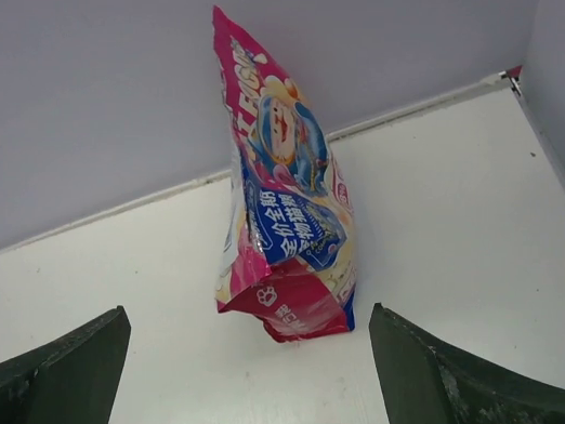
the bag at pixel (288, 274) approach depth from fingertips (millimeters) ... 194
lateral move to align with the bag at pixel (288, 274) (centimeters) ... 3 right
